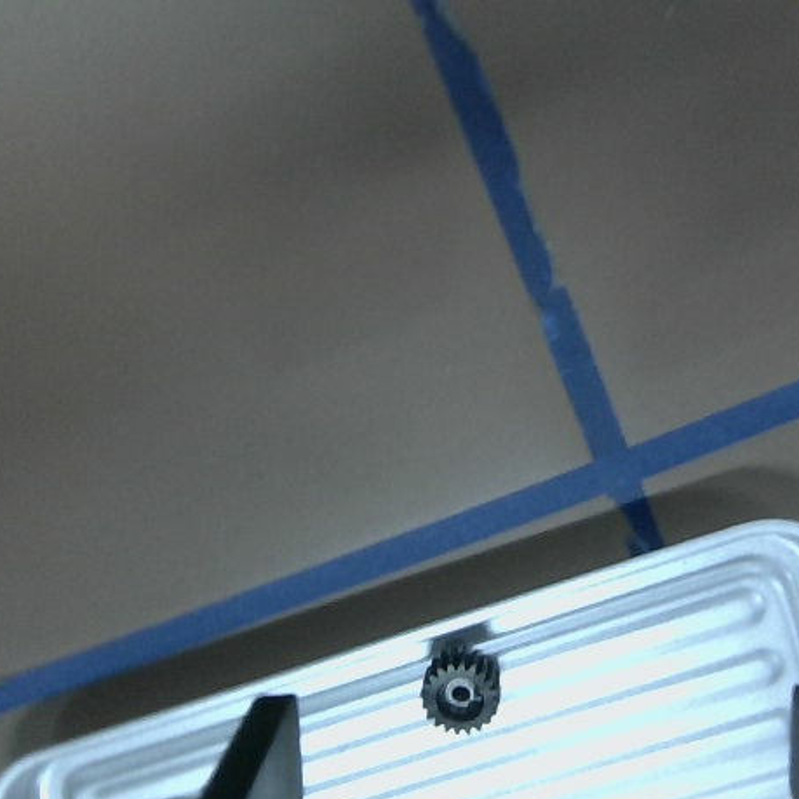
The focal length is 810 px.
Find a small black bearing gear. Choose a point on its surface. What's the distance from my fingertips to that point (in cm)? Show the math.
Where the fingertips would meet: at (540, 709), depth: about 16.0 cm
Small black bearing gear: at (463, 678), depth: about 21.9 cm
Ahead = object depth - fingertip depth = 21.9 - 16.0 = 5.9 cm
Right of the fingertips: about -1.6 cm
Down from the fingertips: about 1.3 cm
Total distance = sqrt(ahead^2 + right^2 + down^2) = sqrt(5.9^2 + (-1.6)^2 + 1.3^2) = 6.2 cm
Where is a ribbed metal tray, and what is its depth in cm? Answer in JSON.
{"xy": [653, 669], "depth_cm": 23.0}
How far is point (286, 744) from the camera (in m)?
0.136
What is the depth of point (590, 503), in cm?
22.1
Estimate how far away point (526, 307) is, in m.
0.209
